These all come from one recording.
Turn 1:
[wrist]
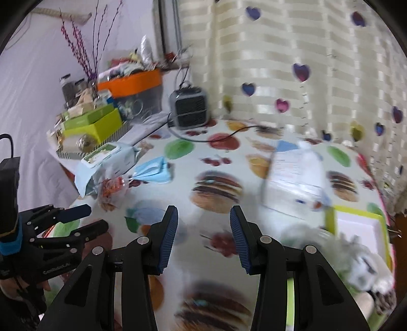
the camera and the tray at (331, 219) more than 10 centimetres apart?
Yes.
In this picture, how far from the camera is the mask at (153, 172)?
About 29.2 centimetres.
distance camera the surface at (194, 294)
About 15.2 centimetres.
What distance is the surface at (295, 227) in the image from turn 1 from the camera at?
About 20.9 centimetres.
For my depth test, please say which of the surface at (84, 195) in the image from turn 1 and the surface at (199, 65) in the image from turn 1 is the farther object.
The surface at (199, 65) in the image from turn 1.
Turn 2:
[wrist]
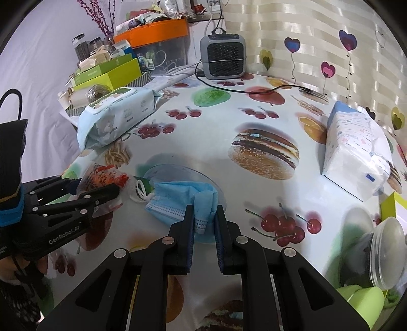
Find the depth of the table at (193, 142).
About 21.7 centimetres.
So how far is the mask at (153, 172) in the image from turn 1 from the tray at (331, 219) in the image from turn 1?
About 33.6 centimetres.
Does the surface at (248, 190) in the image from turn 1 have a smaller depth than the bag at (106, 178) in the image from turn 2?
No.
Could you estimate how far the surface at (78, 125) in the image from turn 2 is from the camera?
About 22.0 centimetres.
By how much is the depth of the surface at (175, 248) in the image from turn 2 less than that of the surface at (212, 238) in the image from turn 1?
14.5 centimetres.
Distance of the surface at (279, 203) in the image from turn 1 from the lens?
About 22.2 centimetres.
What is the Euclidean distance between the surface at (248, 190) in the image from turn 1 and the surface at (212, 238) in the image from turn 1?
About 11.6 centimetres.
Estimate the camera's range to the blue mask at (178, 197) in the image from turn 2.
About 13.3 centimetres.
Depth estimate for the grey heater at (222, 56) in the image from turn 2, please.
About 31.2 centimetres.
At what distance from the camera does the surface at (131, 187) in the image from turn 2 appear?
About 18.1 centimetres.
